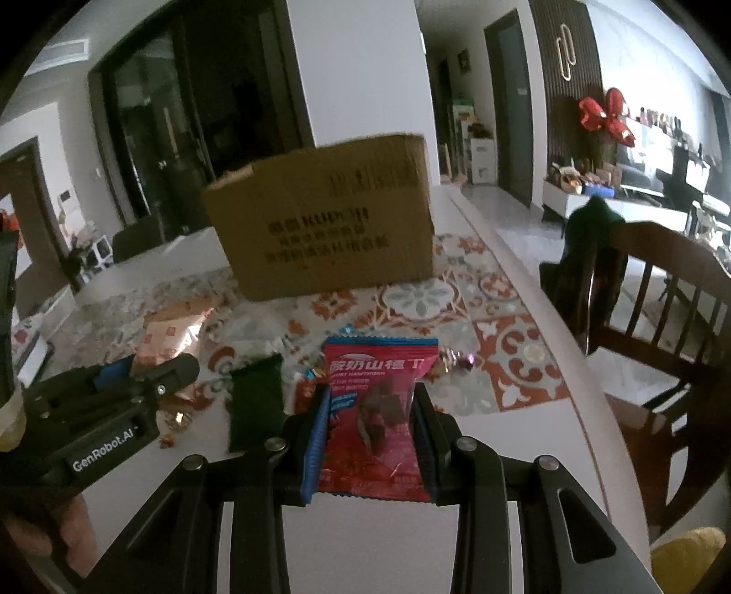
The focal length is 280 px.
Which of the point at (499, 406) or the box at (329, 220) is the shorter distance from the camera?
(a) the point at (499, 406)
(b) the box at (329, 220)
a
Which of the dark green packet at (256, 402) or the red hawthorn snack bag at (377, 402) is the shorter distance from the camera?
(a) the dark green packet
(b) the red hawthorn snack bag
b
Which of the point at (362, 425) or the point at (552, 430) is the shorter distance from the camera?
(a) the point at (362, 425)
(b) the point at (552, 430)
a
Which of the point at (415, 140) or the point at (214, 263) is the shorter distance from the camera?
(a) the point at (415, 140)
(b) the point at (214, 263)
a
Which of the point at (444, 204) or the point at (393, 332) is the shorter distance from the camera?
(a) the point at (393, 332)
(b) the point at (444, 204)
a
